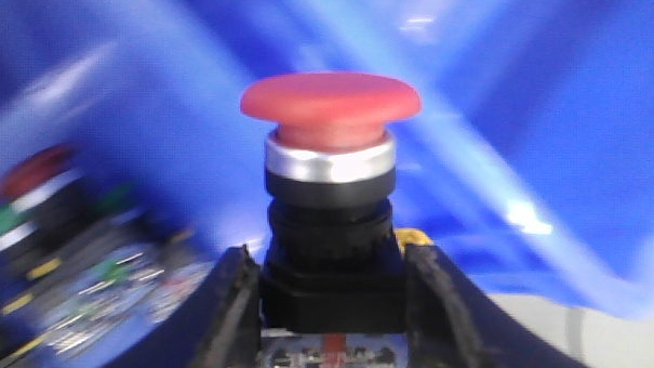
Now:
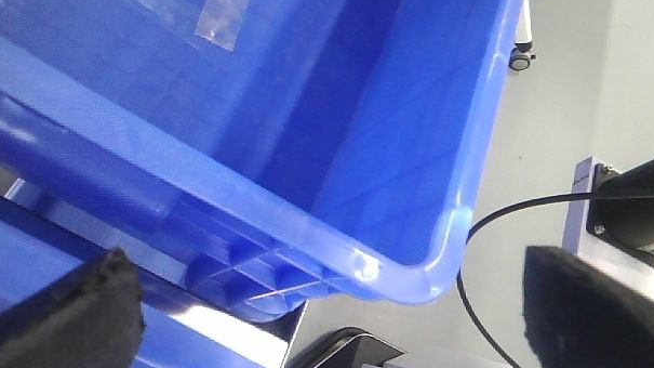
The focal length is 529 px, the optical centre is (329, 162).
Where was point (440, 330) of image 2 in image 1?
out of view
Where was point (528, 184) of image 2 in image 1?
hidden
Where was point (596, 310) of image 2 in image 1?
on the gripper
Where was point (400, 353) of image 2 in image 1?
out of view
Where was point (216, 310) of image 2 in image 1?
hidden
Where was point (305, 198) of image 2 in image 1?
hidden
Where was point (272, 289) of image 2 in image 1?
hidden
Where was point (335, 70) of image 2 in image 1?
[523, 86]
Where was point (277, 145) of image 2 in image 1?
hidden
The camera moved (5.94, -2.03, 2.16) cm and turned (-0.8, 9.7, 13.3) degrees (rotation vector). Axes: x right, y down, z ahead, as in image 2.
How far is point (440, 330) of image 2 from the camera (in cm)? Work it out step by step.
Same point in image 1: out of view, so can't triangulate
Depth ≈ 127.6 cm
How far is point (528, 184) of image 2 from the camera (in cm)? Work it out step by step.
Same point in image 1: hidden, so can't triangulate
Depth ≈ 155.6 cm
